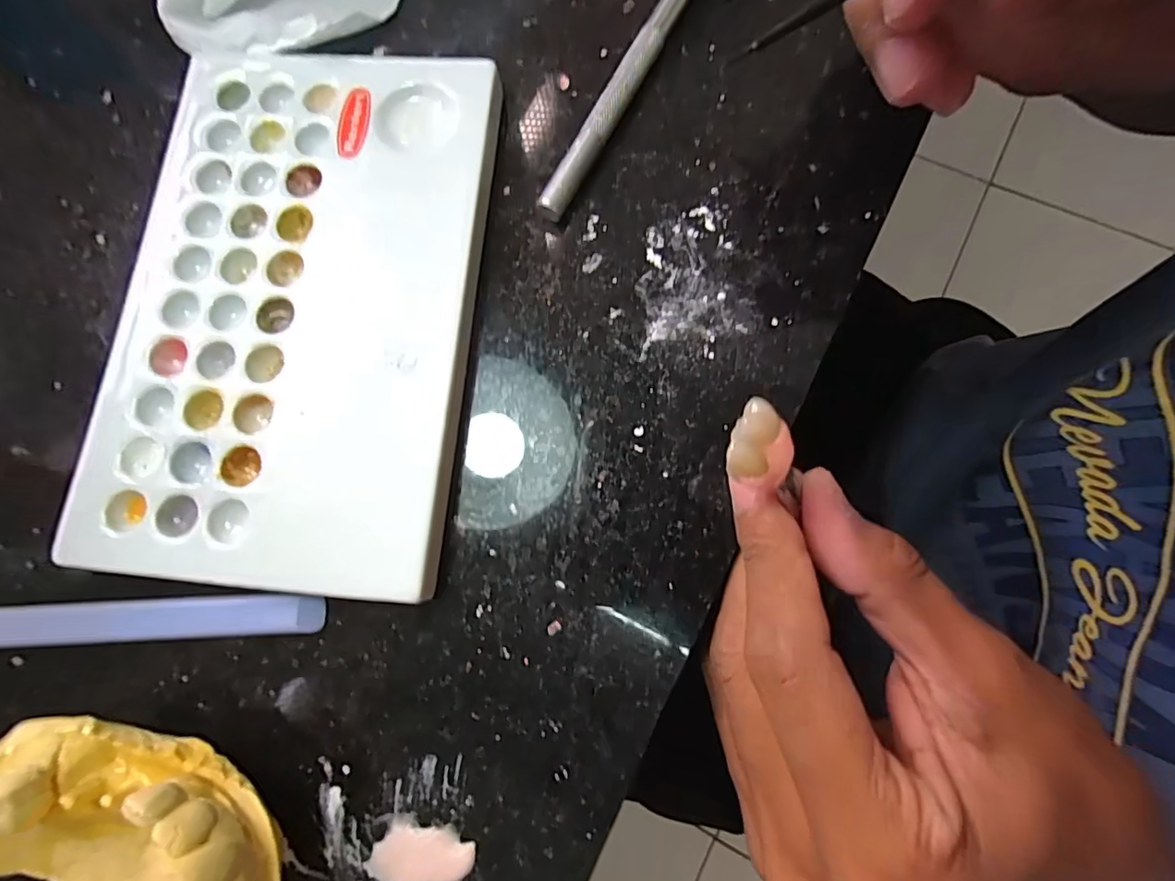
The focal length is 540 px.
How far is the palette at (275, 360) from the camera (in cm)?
14.9
